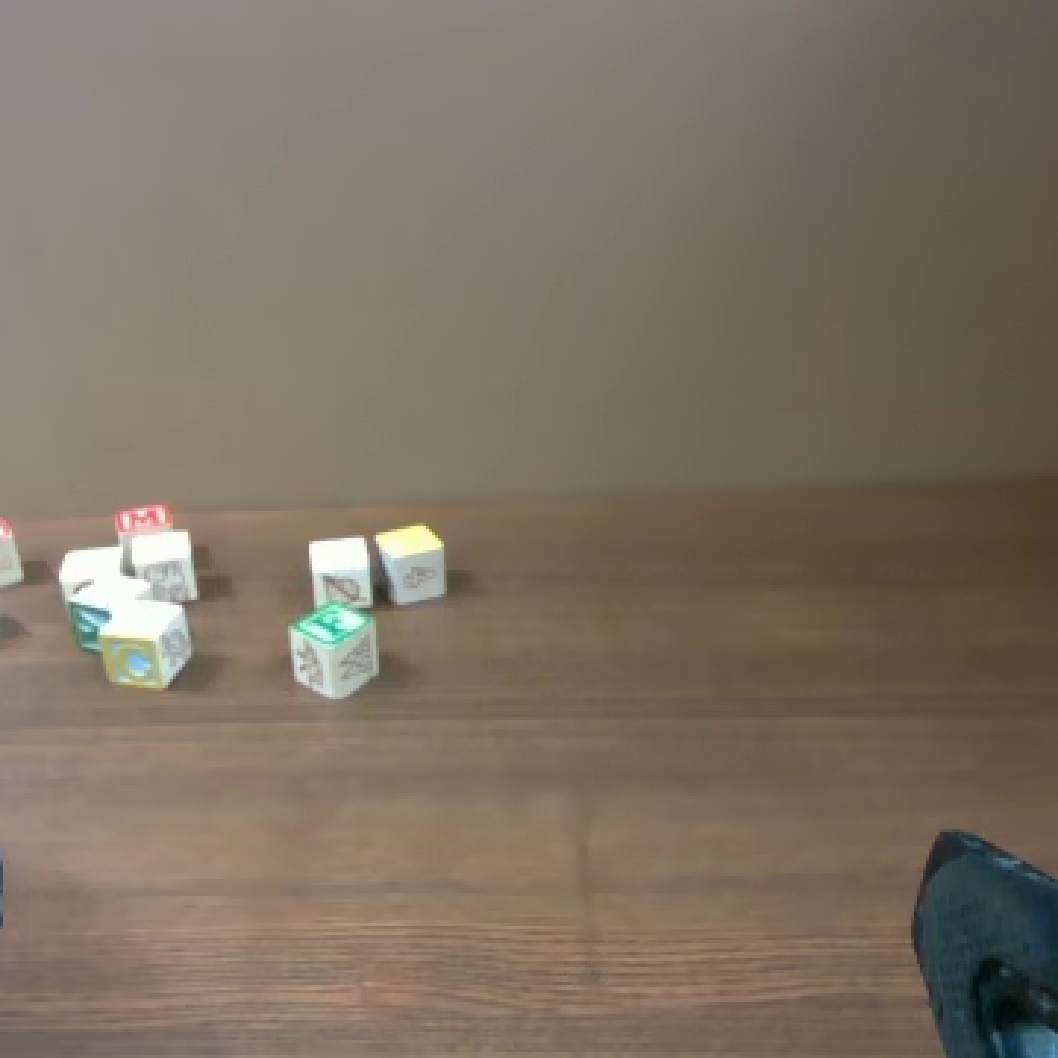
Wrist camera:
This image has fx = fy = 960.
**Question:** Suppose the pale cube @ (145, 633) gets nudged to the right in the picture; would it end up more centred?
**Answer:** yes

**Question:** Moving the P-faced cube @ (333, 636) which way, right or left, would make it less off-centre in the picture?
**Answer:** right

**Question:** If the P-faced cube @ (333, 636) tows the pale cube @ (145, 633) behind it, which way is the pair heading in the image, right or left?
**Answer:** right

